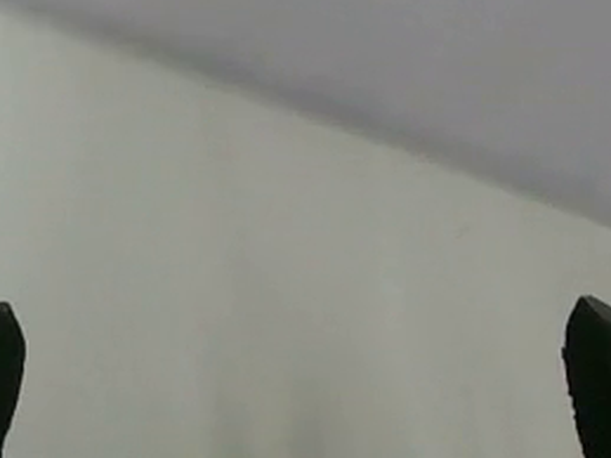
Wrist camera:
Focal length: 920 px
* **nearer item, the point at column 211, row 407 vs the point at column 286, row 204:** the point at column 211, row 407
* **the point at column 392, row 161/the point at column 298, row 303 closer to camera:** the point at column 298, row 303
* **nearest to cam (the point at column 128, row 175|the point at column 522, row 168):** the point at column 128, row 175
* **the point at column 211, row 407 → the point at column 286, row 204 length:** 0.217 m
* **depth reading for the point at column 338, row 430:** 0.718 m
